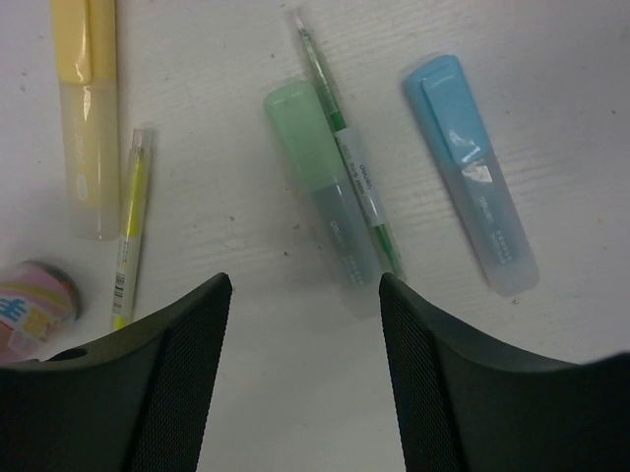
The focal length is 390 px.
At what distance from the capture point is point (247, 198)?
0.622ft

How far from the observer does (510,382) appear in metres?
0.047

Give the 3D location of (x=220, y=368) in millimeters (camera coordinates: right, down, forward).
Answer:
(-59, 75, 222)

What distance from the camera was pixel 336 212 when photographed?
18.7cm

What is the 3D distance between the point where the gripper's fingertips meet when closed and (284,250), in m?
0.054

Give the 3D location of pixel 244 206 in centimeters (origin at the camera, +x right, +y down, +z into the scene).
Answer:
(-3.8, -1.6, 19.1)

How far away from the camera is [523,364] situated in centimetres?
6.6

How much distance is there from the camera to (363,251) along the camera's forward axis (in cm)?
19.6

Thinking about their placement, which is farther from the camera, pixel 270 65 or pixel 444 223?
pixel 444 223

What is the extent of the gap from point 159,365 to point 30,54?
16.9cm

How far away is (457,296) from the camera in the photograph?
202 mm

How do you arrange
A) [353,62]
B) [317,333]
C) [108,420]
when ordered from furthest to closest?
[317,333], [353,62], [108,420]

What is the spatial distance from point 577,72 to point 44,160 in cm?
25.2

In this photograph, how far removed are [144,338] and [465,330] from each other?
0.247 feet

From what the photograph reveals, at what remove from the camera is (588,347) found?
0.209 metres

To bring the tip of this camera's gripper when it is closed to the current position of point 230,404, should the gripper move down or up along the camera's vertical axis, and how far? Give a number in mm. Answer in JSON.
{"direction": "down", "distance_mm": 76}

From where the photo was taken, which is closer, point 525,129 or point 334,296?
point 525,129

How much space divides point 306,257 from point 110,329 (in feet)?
0.394

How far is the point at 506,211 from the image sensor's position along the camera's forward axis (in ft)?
0.601

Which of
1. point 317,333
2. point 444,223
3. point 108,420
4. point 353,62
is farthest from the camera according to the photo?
point 317,333

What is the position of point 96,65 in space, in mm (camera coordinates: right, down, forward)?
(-95, -74, 161)

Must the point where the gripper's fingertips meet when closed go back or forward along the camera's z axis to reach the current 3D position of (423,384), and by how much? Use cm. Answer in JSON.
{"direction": "back", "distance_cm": 6.0}

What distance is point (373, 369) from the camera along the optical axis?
21.9 centimetres

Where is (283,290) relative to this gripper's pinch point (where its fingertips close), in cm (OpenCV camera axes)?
(-1.2, 0.3, 5.7)

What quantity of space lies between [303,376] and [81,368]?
16.9 centimetres

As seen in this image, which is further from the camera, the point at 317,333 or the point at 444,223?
the point at 317,333

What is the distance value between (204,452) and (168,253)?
0.137m
